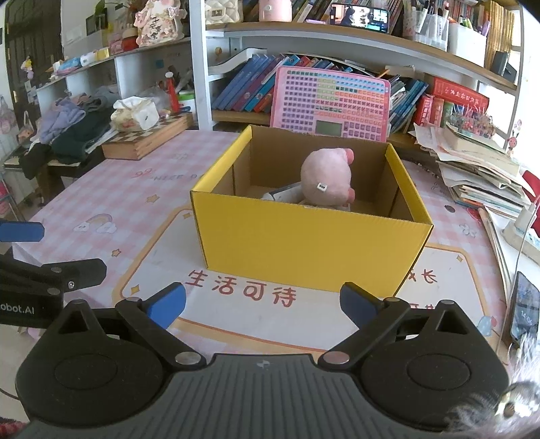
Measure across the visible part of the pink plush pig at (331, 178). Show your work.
Real span ~ 6.8 cm
Edge pixels: (300, 180), (351, 178)
Span in pixels = sqrt((351 - 300)**2 + (180 - 178)**2) = 51 px
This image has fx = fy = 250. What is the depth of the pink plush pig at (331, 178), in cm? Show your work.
Distance from the camera = focal length * real span / span in pixels = 250 * 6.8 / 51 = 33.3 cm
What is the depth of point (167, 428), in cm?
3.1
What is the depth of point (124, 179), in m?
0.511
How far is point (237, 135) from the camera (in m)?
0.694
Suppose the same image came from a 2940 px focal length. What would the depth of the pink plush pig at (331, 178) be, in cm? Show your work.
Distance from the camera = focal length * real span / span in pixels = 2940 * 6.8 / 51 = 392.0 cm
